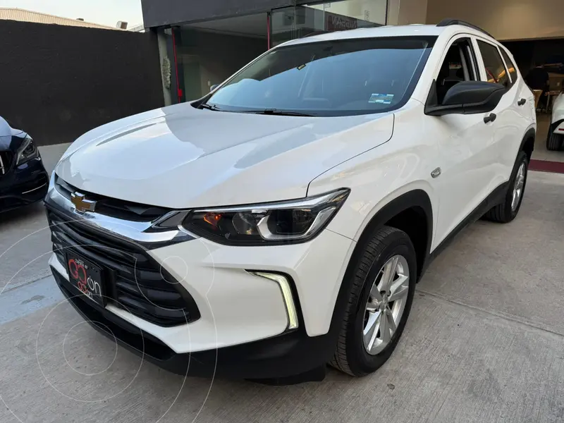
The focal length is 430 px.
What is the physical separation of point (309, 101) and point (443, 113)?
81 cm

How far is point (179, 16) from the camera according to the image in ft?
35.4

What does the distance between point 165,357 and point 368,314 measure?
97 cm

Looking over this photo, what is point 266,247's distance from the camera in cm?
158

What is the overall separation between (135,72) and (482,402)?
36.3 feet

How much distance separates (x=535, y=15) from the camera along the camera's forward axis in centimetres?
1360

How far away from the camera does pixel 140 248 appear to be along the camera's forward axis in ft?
5.32

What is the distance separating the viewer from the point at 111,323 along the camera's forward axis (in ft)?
6.59

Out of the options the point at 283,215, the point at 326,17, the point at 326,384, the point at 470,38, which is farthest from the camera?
the point at 326,17

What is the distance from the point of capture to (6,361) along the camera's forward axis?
2.40 metres

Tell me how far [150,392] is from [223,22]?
10.3 m

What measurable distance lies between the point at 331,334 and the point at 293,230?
19.2 inches

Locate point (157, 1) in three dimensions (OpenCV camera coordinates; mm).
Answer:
(-3212, -5433, 11195)

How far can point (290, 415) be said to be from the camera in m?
2.02

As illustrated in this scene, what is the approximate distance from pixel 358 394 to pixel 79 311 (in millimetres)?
1447

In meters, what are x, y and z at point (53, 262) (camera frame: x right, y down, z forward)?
(-1.23, 0.28, 2.35)

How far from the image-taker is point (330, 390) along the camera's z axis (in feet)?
7.12

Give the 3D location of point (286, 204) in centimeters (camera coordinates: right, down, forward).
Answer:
(2, -3, 161)

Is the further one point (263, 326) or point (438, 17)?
point (438, 17)

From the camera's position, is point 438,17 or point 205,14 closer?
point 205,14

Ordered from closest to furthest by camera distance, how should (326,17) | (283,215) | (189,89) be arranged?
(283,215) < (326,17) < (189,89)

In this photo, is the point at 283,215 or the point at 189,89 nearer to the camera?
the point at 283,215

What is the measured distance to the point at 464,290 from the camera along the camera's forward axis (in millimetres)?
3102
